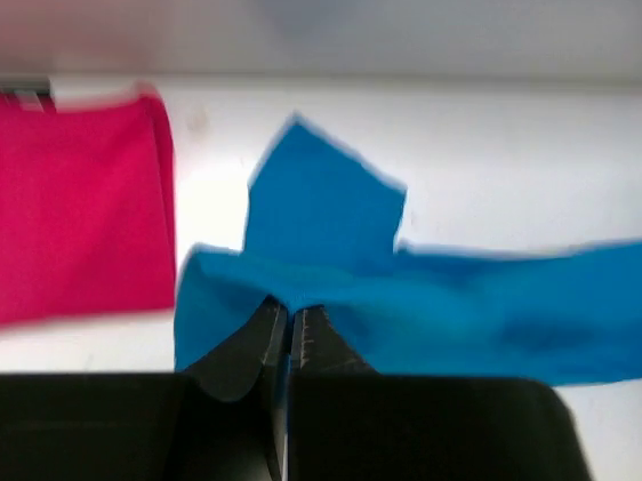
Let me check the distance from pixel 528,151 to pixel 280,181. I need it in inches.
around 12.4 in
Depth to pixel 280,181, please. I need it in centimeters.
around 50.1 cm
